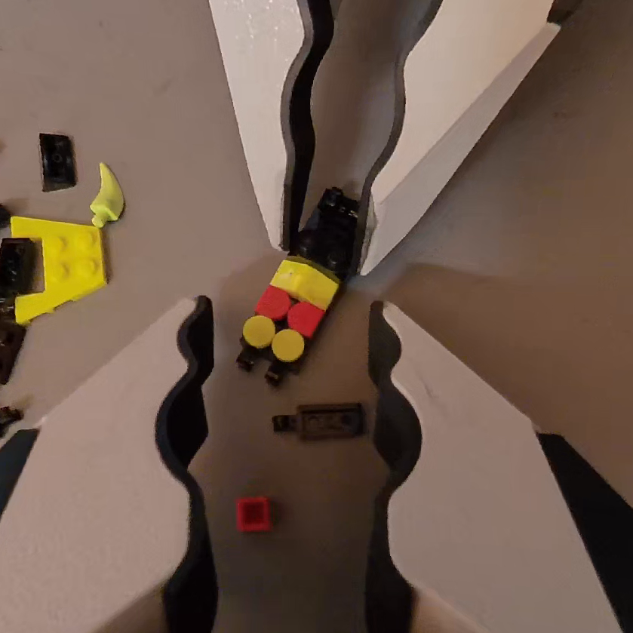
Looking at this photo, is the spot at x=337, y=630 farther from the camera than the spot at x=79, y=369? no
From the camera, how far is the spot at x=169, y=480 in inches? 3.2 inches
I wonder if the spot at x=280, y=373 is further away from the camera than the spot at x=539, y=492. yes
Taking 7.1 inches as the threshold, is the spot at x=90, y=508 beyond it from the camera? no
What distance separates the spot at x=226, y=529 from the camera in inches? 5.6 inches
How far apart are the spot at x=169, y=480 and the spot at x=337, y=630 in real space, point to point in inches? 3.1 inches
